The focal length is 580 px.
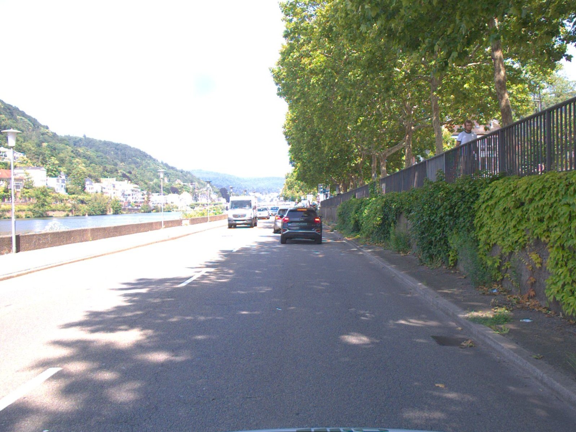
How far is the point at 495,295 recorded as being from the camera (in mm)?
9179

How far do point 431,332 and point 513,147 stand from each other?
13.4 ft

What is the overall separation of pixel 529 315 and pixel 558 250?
2.99ft

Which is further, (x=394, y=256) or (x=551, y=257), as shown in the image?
(x=394, y=256)

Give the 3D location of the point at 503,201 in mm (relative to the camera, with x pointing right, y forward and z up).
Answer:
(3486, 9285, 226)

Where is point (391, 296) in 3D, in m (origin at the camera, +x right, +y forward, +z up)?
(1.83, 10.26, -1.36)

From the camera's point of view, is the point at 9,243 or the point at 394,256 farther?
the point at 9,243

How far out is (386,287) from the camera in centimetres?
1135

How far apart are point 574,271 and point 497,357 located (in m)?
1.93

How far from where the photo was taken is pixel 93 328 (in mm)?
7530

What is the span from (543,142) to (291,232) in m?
16.3

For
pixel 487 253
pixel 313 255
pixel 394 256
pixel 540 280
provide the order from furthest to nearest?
pixel 313 255
pixel 394 256
pixel 487 253
pixel 540 280

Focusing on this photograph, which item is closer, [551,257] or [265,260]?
[551,257]

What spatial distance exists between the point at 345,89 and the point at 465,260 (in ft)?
67.8

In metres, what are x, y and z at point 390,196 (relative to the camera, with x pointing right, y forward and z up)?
(3.61, 20.42, 0.64)

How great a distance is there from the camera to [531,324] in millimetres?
7005

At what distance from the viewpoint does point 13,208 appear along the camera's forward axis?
20.1 meters

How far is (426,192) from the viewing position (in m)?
14.3

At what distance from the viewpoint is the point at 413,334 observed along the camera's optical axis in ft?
24.1

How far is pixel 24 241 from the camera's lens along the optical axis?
2103 cm

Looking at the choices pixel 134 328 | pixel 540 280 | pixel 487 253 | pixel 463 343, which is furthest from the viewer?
pixel 487 253

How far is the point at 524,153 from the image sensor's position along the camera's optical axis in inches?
368

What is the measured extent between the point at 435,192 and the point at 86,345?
8.87 metres
